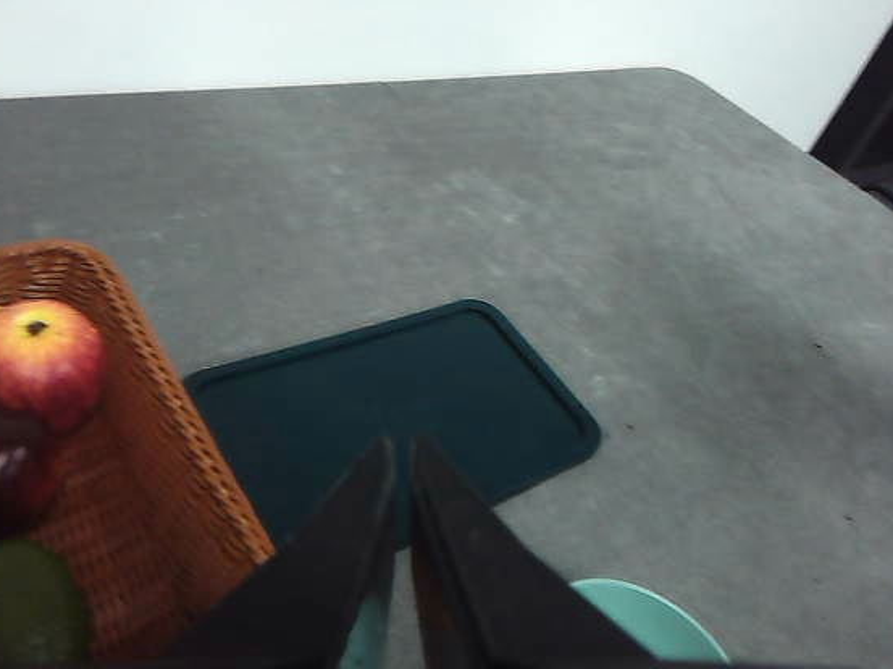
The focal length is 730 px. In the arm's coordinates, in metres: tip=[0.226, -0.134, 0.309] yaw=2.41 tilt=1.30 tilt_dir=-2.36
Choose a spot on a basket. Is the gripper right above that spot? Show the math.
Basket: at (167, 445)
Spot straight below the gripper: below the picture
Error right in the picture ≈ -0.085 m
Error up in the picture ≈ 0.179 m
Picture right, in the arm's axes = (cos(yaw), sin(yaw)) = (cos(2.41), sin(2.41)) = (-0.744, 0.668)
Picture up, in the arm's axes = (-sin(yaw), cos(yaw)) = (-0.668, -0.744)
Move = error right × picture right + error up × picture up = -0.085 × (-0.744, 0.668) + 0.179 × (-0.668, -0.744) = (-0.056, -0.190) m
Goal = tip + move = (0.226, -0.134) + (-0.056, -0.190) = (0.170, -0.324) m
Length of the move = √((-0.056)² + (-0.190)²) = 0.198 m
Lined up (within 0.02 m)? 0.198 ≥ 0.02, so no
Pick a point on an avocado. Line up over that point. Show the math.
Avocado: at (12, 605)
Spot straight below the gripper: below the picture
Error right in the picture ≈ -0.124 m
Error up in the picture ≈ 0.085 m
Picture right, in the arm's axes = (cos(yaw), sin(yaw)) = (cos(2.41), sin(2.41)) = (-0.744, 0.668)
Picture up, in the arm's axes = (-sin(yaw), cos(yaw)) = (-0.668, -0.744)
Move = error right × picture right + error up × picture up = -0.124 × (-0.744, 0.668) + 0.085 × (-0.668, -0.744) = (0.035, -0.146) m
Goal = tip + move = (0.226, -0.134) + (0.035, -0.146) = (0.261, -0.280) m
Length of the move = √(0.035² + (-0.146)²) = 0.150 m
Lined up before moving (within 0.02 m)? 0.150 ≥ 0.02, so no
